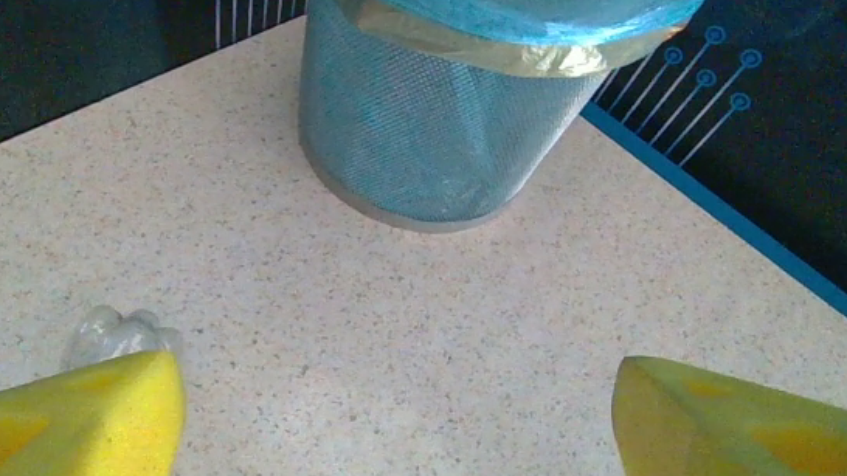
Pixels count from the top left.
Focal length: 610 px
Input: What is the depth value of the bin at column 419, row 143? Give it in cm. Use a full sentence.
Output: In camera coordinates, the bin at column 419, row 143 has a depth of 41.6 centimetres.
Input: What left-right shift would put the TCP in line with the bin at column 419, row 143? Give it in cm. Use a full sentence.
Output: To line the gripper up with the bin at column 419, row 143, it needs to move 1.5 centimetres right.
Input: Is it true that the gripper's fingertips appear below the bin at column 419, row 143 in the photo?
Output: Yes.
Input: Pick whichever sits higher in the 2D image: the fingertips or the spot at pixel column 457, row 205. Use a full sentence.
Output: The spot at pixel column 457, row 205 is higher in the 2D image.
